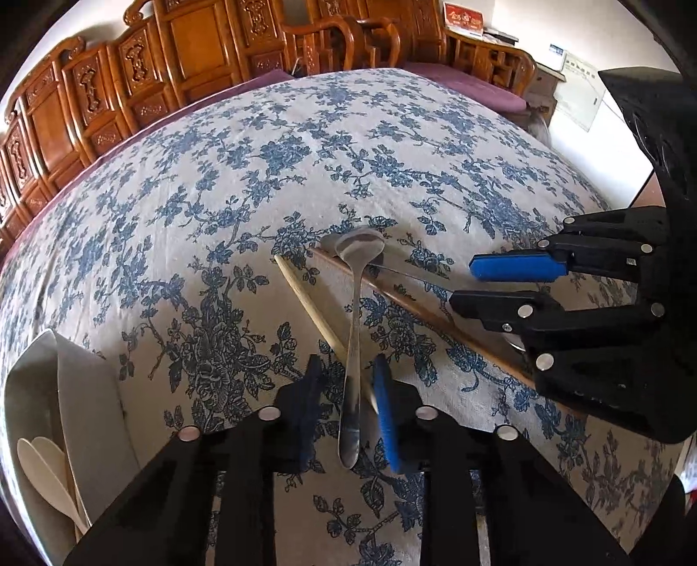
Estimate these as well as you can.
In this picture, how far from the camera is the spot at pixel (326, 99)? That's 30.2 centimeters.
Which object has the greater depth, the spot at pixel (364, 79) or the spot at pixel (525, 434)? The spot at pixel (364, 79), by depth.
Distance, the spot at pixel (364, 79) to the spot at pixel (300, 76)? roughly 53.1 centimeters
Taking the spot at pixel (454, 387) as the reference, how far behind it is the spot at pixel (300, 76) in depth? 56.3 centimeters farther.
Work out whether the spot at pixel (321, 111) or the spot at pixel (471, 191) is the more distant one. The spot at pixel (321, 111), by depth.
